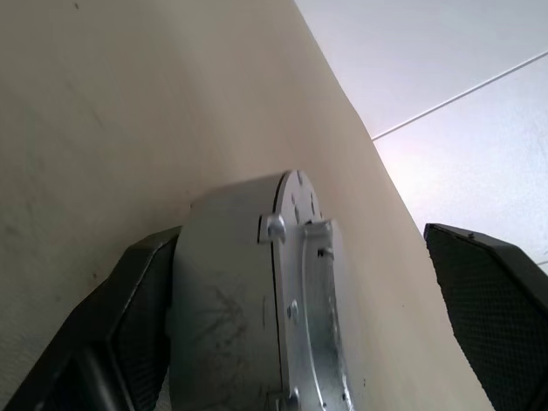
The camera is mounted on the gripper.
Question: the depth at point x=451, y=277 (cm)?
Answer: 8.6

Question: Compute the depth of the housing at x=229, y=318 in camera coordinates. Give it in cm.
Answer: 7.3

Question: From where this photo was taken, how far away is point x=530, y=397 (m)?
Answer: 0.062

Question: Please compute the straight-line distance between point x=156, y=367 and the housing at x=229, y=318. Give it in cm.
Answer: 1.8

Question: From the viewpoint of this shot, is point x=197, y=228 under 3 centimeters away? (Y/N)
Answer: N.

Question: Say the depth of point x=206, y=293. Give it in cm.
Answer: 7.6

